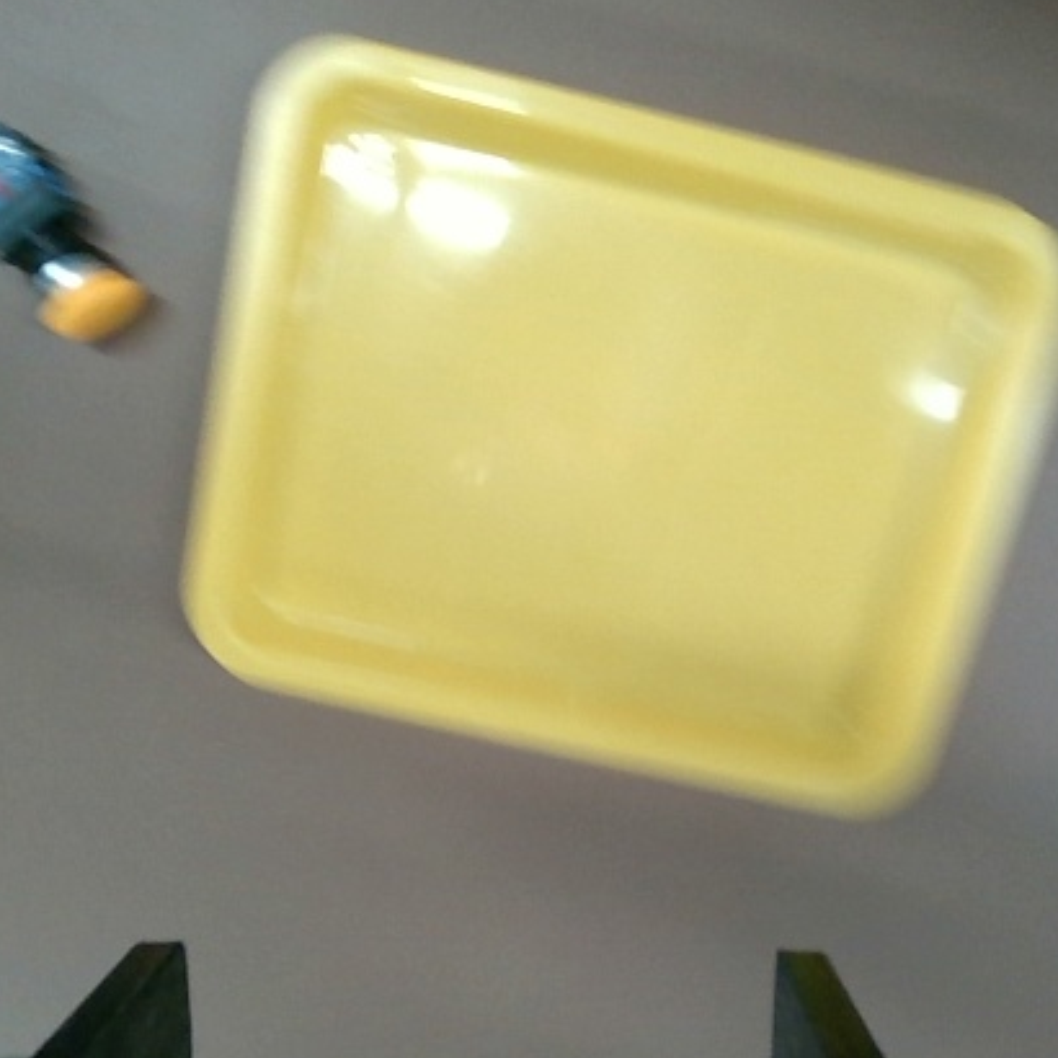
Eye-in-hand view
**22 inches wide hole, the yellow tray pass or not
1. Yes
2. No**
1.

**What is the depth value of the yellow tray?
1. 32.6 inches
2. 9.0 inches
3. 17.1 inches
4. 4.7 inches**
3.

